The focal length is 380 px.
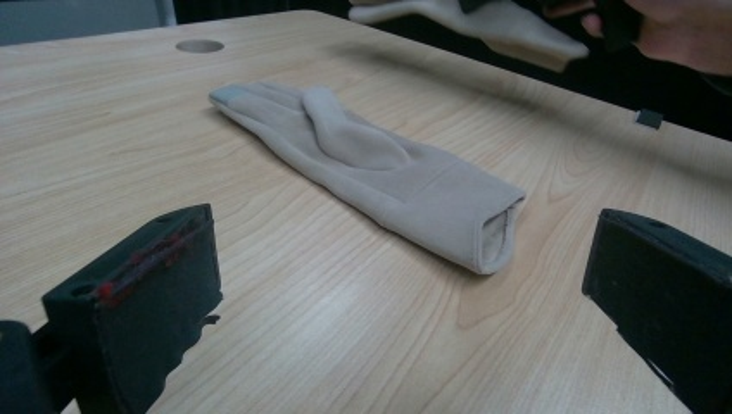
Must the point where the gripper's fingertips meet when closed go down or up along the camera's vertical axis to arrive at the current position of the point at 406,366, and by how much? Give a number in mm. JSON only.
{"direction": "down", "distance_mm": 54}

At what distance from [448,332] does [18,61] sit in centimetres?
42.1

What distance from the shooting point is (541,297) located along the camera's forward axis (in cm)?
17.8

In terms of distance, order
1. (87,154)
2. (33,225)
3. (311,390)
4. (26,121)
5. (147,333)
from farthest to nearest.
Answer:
(26,121) → (87,154) → (33,225) → (311,390) → (147,333)

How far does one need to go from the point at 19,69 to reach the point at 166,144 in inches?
7.40

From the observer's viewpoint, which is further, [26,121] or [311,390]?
[26,121]

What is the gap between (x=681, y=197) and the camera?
10.37 inches

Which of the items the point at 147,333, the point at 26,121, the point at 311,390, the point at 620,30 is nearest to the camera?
the point at 147,333

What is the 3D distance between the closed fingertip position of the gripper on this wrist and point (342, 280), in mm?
70

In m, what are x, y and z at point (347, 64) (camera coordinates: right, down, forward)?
(-0.020, -0.157, 0.410)

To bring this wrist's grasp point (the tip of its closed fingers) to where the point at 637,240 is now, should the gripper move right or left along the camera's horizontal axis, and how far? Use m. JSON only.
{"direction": "right", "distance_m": 0.044}

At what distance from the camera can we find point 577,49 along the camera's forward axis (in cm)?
30.9

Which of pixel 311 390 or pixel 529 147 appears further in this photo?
pixel 529 147

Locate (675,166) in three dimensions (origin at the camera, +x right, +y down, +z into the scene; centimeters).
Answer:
(25.0, -3.3, 30.0)

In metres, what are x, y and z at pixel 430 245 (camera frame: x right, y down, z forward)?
(0.033, 0.020, 0.191)

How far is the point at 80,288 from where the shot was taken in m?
0.057

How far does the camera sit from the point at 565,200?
245 millimetres

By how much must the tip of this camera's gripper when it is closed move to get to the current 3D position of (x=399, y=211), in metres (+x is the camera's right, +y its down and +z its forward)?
(0.009, -0.005, 0.099)

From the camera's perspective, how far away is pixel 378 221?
8.18 inches

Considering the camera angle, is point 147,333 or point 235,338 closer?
point 147,333

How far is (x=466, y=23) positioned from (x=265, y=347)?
0.330 meters

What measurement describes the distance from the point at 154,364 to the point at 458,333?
122 mm

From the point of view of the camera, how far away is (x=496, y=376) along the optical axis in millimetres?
145

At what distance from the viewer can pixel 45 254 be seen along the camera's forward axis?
6.61 inches

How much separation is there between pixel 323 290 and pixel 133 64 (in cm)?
32.0

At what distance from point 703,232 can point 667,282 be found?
22.9cm

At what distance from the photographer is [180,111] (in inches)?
11.33
